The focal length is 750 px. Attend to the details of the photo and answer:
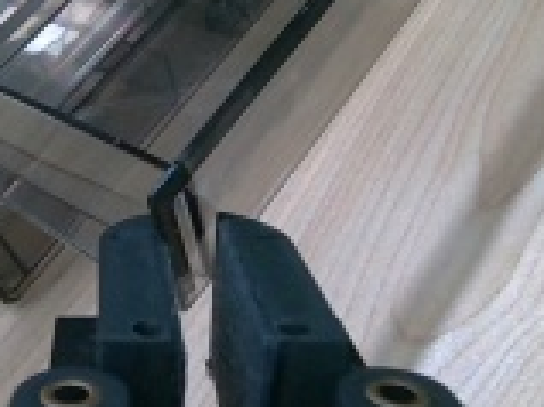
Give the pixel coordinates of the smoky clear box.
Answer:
[70, 15]

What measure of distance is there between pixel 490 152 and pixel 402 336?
0.060 m

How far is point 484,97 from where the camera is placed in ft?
0.735

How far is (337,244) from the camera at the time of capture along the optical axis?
7.85 inches

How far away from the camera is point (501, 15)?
9.56 inches

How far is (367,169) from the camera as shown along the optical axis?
213 millimetres

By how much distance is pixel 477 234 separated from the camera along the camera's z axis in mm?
198

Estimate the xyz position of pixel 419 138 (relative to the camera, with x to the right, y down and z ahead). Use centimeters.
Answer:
(3.9, -1.8, 21.8)

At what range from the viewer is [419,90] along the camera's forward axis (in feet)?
0.749

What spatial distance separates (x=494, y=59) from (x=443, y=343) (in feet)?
0.303

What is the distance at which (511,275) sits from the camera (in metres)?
0.191

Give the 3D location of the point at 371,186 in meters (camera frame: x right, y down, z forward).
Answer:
(0.025, -0.004, 0.210)

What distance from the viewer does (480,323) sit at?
0.184 meters
